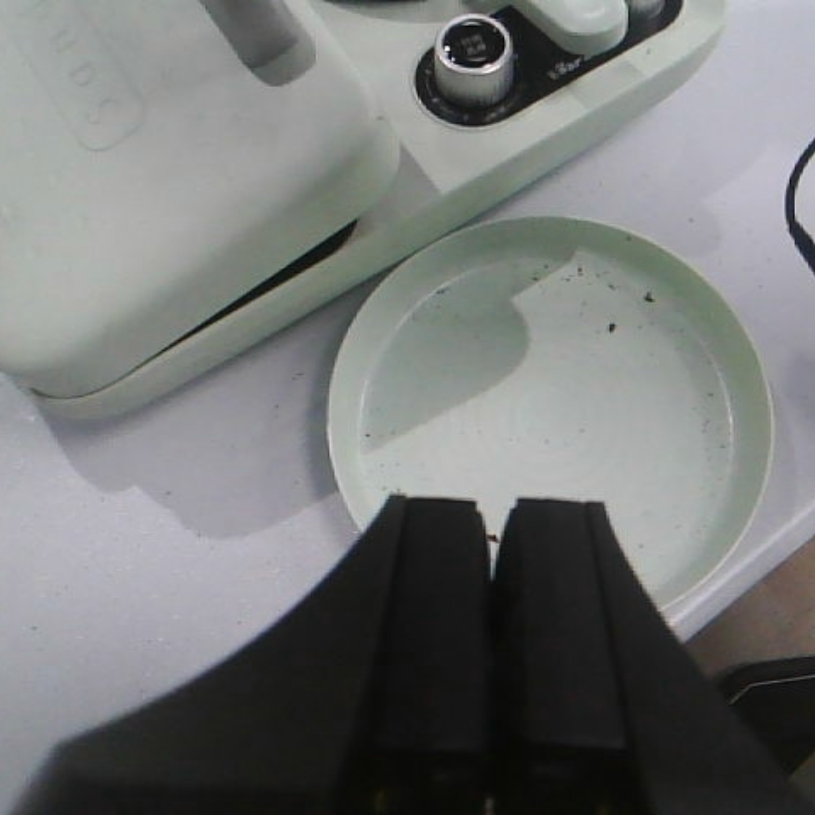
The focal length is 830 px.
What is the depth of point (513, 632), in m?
0.085
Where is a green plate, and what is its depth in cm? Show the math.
Position in the image: (539, 357)
Edge pixels: (345, 338), (769, 451)
Apparent span = √((769 − 345)² + (451 − 338)²) = 439 px
Real span ≈ 18.3 cm
Distance = focal length × real span ÷ apparent span = 830 × 18.3 ÷ 439 = 34.6 cm
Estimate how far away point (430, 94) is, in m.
0.354
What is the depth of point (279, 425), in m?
0.363
